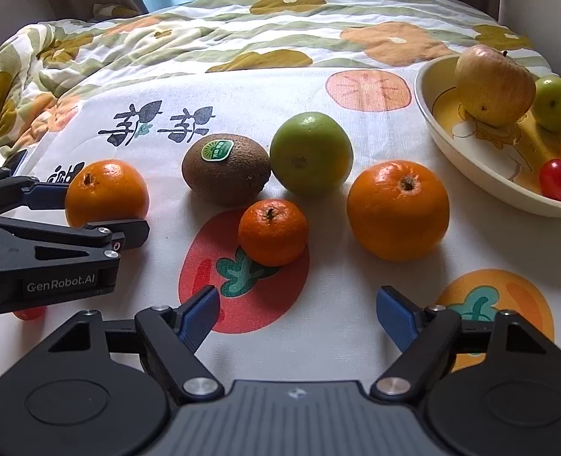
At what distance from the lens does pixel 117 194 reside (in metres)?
0.18

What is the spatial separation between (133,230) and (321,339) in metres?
0.12

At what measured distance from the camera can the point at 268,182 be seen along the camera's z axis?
0.746ft

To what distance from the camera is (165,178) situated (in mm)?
244

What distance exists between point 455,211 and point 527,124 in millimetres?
147

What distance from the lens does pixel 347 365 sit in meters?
0.15

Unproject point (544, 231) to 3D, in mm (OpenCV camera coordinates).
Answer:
(186, 5, 176)

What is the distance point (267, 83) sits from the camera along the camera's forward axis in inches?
12.10

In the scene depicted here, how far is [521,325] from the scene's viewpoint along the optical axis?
0.233 ft

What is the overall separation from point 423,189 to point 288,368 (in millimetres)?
114

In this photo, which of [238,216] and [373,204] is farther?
[238,216]

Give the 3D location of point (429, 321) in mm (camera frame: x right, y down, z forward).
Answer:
(47, 30, 93)

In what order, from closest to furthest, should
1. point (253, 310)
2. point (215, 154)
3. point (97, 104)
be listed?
1. point (253, 310)
2. point (215, 154)
3. point (97, 104)

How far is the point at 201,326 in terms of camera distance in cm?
11.4

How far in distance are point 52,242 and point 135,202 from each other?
7.9 cm

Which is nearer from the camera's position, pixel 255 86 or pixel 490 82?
pixel 490 82

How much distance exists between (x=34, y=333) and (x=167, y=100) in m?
0.26

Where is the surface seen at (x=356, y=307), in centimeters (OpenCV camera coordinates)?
(4.1, 4.3, 17.1)

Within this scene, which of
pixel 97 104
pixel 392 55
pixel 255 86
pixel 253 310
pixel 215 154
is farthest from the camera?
pixel 392 55

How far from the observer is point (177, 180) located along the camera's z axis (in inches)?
9.48

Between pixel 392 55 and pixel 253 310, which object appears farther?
pixel 392 55

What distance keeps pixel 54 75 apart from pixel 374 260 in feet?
3.65

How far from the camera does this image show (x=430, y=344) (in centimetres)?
7.2
